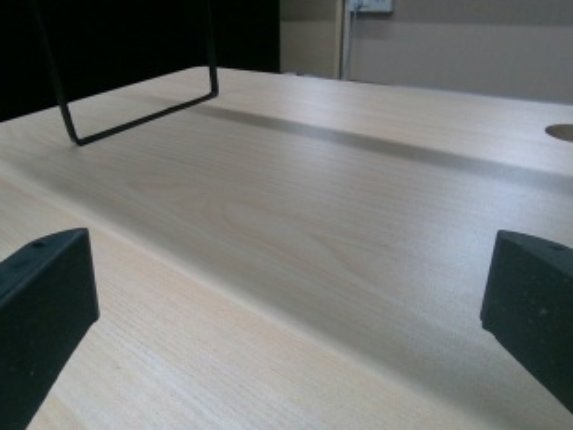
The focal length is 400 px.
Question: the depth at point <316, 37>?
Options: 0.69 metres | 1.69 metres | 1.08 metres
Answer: 1.69 metres

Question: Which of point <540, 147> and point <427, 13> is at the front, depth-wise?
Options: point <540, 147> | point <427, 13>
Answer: point <540, 147>

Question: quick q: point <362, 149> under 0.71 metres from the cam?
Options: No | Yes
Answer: Yes

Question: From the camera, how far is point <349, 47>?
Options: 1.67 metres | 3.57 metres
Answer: 1.67 metres

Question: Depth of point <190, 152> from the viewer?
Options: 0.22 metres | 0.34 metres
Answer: 0.34 metres

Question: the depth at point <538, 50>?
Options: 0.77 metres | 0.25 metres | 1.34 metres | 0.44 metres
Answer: 1.34 metres

